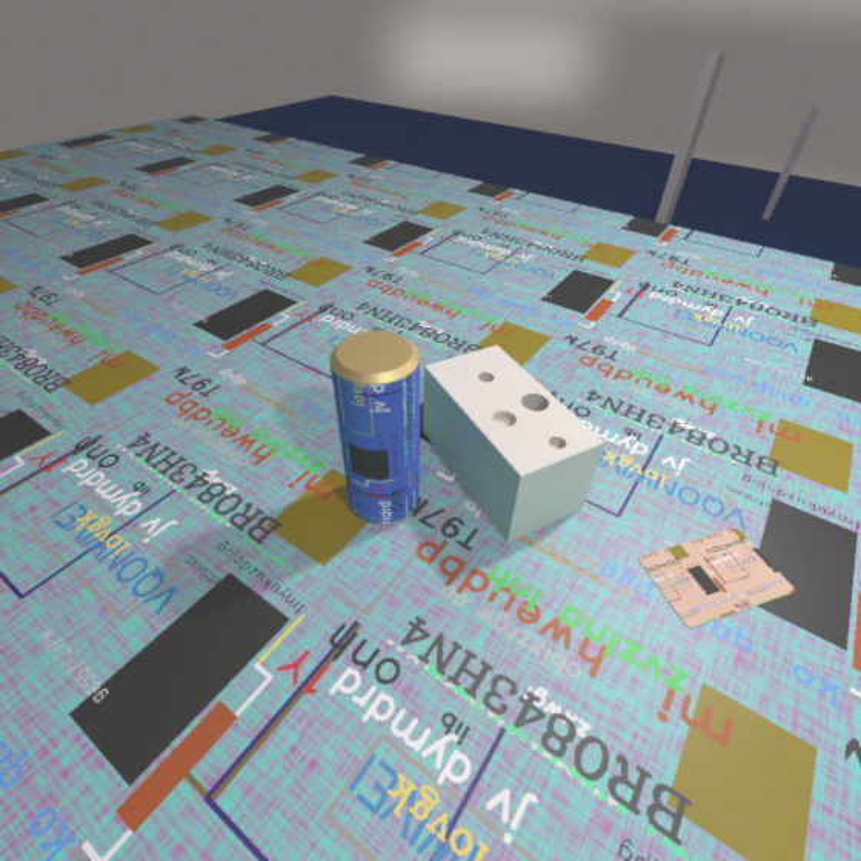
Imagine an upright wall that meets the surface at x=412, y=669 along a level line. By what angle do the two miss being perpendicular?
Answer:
0 degrees.
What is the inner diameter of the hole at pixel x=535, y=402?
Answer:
2.0 centimetres.
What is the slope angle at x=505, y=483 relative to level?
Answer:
90 degrees.
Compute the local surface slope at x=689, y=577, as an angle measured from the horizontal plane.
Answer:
0 degrees.
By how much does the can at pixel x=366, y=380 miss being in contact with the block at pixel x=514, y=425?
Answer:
3.5 centimetres.
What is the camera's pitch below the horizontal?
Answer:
42 degrees.
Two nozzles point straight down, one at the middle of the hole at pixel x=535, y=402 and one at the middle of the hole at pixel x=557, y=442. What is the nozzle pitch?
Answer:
4.3 centimetres.
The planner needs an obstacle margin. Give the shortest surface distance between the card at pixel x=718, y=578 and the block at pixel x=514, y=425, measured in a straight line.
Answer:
5.2 centimetres.
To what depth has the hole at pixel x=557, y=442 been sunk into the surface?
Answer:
0.8 centimetres.
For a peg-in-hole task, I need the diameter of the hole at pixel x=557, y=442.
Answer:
1.2 centimetres.
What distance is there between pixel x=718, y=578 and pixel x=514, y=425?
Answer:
17.1 centimetres.
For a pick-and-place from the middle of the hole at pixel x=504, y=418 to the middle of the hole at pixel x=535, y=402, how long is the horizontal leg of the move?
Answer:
3.1 centimetres.
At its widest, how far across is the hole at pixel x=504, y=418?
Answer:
1.7 centimetres.
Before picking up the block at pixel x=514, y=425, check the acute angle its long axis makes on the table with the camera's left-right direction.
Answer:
62 degrees.
